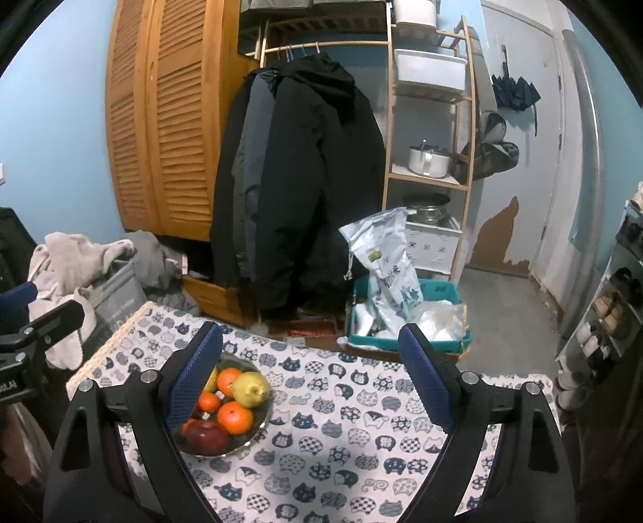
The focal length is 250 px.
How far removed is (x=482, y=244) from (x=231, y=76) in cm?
175.3

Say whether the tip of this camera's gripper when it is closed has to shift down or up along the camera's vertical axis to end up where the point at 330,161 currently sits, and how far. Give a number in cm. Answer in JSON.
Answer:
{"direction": "up", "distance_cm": 30.1}

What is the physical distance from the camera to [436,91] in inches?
23.82

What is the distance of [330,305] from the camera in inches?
39.77

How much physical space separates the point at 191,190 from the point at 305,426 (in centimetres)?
81.7

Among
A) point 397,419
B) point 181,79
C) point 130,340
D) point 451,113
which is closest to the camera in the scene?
point 397,419

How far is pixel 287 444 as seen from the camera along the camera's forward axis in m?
0.339

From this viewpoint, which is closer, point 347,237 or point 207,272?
point 347,237

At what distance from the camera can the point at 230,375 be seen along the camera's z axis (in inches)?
16.97

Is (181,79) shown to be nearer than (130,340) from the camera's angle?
No

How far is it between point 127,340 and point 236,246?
1.444 ft

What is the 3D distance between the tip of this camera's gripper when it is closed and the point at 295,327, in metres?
0.843

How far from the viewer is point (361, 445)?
34.5cm

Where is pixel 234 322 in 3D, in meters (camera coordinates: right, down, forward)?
(-0.338, 0.274, 1.048)

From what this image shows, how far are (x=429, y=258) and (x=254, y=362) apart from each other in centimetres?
64.4

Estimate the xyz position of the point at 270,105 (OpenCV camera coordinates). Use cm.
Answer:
(-11.3, -43.6, 59.5)

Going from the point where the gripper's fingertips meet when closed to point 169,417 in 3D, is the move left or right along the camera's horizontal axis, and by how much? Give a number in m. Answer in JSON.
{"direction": "left", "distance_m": 0.047}

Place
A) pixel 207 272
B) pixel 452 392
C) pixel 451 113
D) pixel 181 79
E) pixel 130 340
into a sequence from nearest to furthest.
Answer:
pixel 452 392 → pixel 130 340 → pixel 181 79 → pixel 451 113 → pixel 207 272

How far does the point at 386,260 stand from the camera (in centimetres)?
67.7

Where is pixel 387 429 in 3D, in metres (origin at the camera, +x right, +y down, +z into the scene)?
(0.143, 0.318, 0.371)

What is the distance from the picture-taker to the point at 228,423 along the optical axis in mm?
345

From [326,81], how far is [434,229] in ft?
1.877

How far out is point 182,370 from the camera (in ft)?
0.247

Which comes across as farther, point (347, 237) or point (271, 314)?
point (271, 314)

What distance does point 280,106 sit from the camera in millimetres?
565

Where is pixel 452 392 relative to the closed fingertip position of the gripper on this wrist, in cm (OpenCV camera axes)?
(4.6, 0.7, -6.6)

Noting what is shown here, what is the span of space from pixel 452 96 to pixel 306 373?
3.110ft
